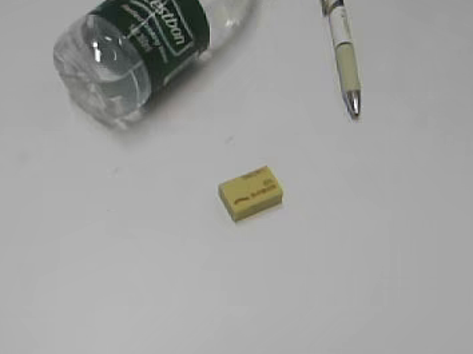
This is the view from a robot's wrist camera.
[INFO] length estimate for the small yellow eraser at (254, 191): 3.3 centimetres.
[INFO] the small yellow eraser at (254, 191) width across: 2.3 centimetres.
